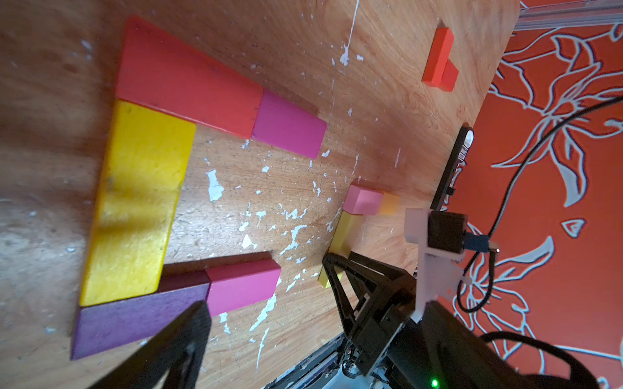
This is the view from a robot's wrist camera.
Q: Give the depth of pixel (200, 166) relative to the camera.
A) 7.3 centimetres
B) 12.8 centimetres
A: B
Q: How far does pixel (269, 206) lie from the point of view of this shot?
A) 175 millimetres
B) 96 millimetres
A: A
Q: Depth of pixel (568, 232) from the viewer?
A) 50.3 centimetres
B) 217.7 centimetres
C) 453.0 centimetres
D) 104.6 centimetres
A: A
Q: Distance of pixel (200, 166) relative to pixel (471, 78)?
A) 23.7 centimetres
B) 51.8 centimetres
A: B
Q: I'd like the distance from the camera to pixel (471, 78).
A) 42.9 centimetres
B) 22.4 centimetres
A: A
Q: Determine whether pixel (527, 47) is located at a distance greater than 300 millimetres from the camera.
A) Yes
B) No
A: A
